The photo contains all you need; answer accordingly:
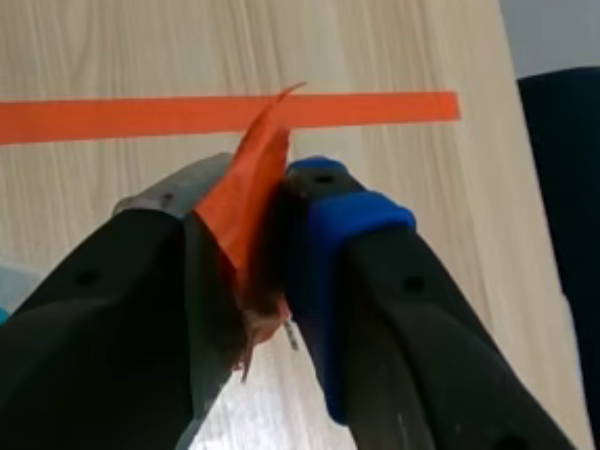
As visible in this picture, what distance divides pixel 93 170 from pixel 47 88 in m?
0.04

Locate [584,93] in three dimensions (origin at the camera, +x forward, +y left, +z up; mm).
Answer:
(591, -211, 98)

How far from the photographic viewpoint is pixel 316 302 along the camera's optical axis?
4.27 inches

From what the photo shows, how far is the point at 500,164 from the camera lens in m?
0.57

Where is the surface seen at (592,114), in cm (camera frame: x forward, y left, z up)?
(58.9, -21.6, 8.2)

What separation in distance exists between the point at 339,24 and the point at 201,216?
420mm

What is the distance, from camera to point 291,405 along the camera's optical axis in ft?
1.48

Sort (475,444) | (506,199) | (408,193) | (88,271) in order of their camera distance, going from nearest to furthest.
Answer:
(475,444), (88,271), (408,193), (506,199)

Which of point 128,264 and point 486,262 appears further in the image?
point 486,262

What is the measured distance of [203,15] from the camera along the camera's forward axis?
0.45 metres

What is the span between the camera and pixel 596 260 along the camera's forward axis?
60.3 cm

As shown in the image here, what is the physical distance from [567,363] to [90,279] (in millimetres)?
539

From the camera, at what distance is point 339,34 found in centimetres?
50.4

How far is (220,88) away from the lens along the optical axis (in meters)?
0.45

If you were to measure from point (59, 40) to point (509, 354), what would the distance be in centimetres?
34.4

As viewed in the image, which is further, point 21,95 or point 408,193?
point 408,193

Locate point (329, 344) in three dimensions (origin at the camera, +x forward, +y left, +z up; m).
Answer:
(0.108, -0.004, -0.015)

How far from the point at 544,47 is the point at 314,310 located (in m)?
1.29

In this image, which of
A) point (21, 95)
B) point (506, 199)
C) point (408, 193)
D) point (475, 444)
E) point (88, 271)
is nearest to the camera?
point (475, 444)

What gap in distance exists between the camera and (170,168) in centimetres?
42.9

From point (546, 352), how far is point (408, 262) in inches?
19.91

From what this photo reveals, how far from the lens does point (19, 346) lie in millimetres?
78

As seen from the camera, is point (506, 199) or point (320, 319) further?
point (506, 199)
